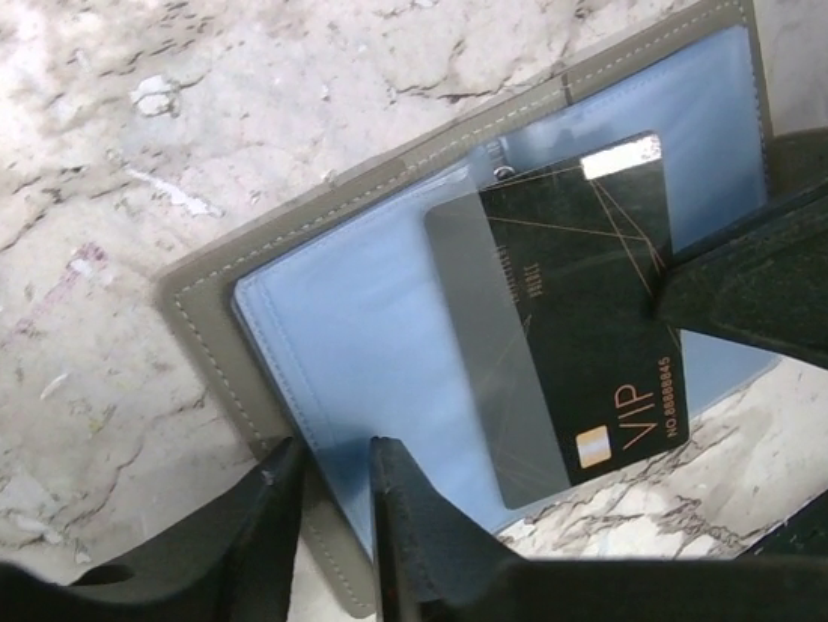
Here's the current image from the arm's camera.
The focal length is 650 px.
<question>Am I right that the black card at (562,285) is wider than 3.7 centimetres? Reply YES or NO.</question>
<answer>YES</answer>
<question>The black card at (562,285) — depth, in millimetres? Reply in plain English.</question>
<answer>In camera coordinates, the black card at (562,285) has a depth of 152 millimetres.</answer>
